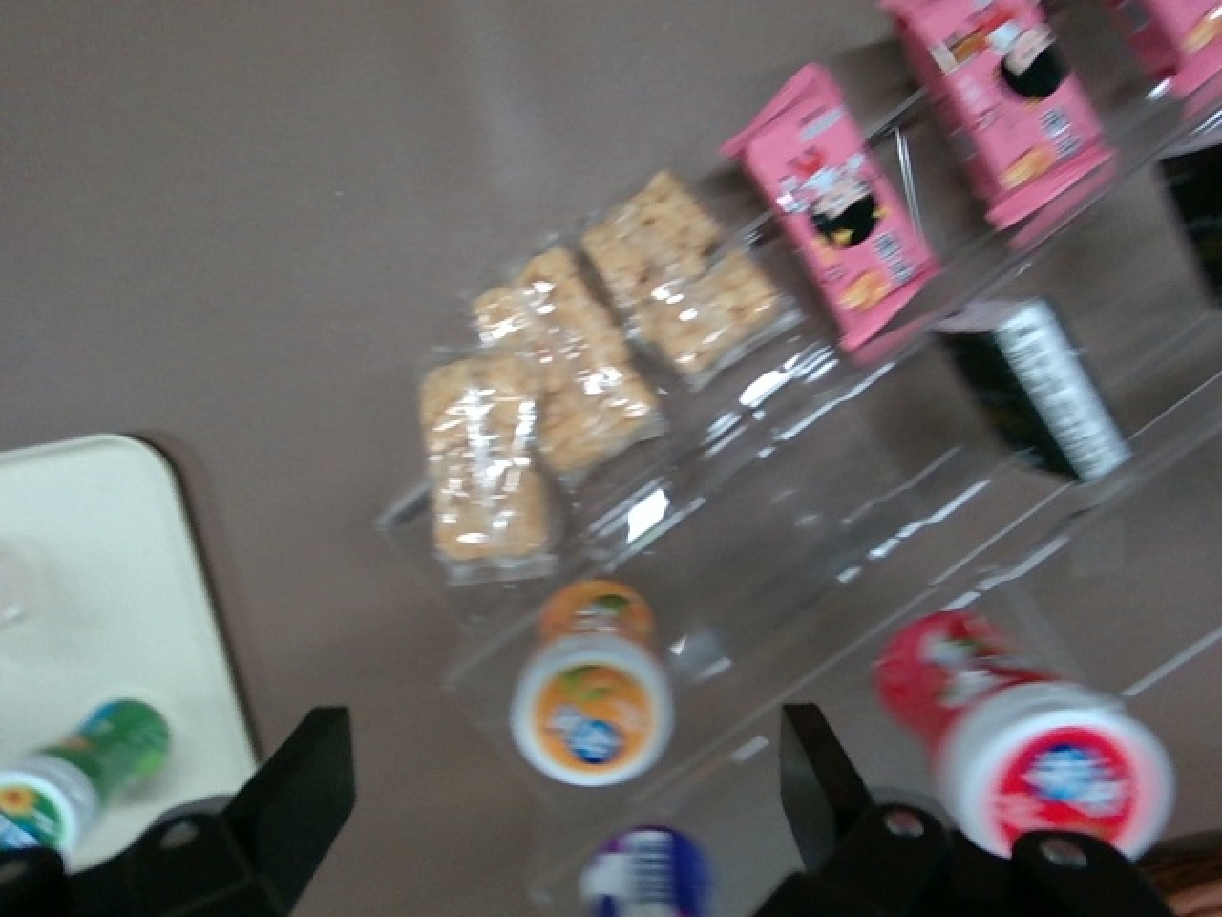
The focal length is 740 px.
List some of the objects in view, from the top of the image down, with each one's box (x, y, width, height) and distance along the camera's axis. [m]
pink snack package: [880, 0, 231, 229]; 0.334 m
pink snack package: [722, 65, 216, 287]; 0.335 m
cracker pack: [582, 172, 216, 216]; 0.371 m
cracker pack: [472, 246, 191, 237]; 0.367 m
black white box: [936, 298, 194, 183]; 0.275 m
cracker pack: [420, 352, 134, 231]; 0.366 m
white tray: [0, 436, 256, 433]; 0.435 m
orange bottle white cap: [512, 634, 162, 153]; 0.263 m
red bottle white cap: [936, 682, 238, 176]; 0.204 m
green bottle white cap: [0, 755, 99, 99]; 0.366 m

